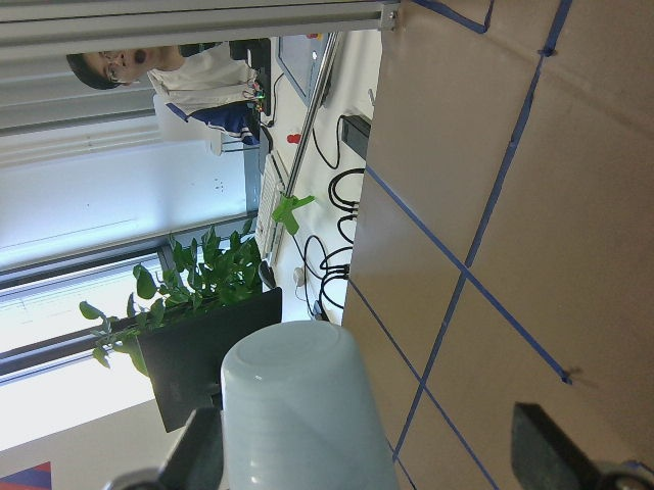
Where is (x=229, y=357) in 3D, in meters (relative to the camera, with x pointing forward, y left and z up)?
(0.191, 0.040, -0.045)

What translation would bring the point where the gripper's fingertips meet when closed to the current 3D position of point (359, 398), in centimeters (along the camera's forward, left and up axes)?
(2.4, 0.0, -0.2)

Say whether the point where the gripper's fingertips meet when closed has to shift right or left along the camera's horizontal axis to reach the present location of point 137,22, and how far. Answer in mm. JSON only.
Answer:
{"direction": "left", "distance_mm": 184}

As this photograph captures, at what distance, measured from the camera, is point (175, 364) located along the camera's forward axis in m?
1.049

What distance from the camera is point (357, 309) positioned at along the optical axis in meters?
0.871

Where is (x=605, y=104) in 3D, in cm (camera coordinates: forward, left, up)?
(35.5, -20.7, 10.6)

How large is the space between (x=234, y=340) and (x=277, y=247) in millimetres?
451

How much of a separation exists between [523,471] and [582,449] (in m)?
0.399

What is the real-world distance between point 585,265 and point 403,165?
27.4 centimetres

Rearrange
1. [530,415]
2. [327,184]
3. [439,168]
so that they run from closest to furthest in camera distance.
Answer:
[530,415] < [439,168] < [327,184]

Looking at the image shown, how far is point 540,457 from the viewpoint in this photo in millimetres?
125

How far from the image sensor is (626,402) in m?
0.403

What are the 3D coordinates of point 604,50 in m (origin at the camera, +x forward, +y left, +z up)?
(0.346, -0.202, 0.143)

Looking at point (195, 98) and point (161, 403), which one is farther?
point (195, 98)

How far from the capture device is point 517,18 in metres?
0.407

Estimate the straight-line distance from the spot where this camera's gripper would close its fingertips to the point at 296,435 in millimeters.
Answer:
28

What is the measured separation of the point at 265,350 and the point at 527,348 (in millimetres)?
389

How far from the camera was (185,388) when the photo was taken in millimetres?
1132

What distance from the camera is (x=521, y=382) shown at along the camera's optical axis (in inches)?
20.30

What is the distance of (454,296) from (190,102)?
1.299 m

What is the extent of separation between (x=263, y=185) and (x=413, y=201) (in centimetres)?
82.4

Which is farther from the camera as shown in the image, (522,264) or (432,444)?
(432,444)

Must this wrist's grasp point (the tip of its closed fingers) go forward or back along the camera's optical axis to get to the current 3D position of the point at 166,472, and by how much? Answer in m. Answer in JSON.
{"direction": "back", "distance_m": 0.049}

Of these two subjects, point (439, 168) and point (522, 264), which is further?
point (439, 168)

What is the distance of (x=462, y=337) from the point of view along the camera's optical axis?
59.5 centimetres

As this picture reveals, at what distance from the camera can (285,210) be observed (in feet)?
3.508

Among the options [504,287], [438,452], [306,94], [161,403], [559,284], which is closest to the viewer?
[559,284]
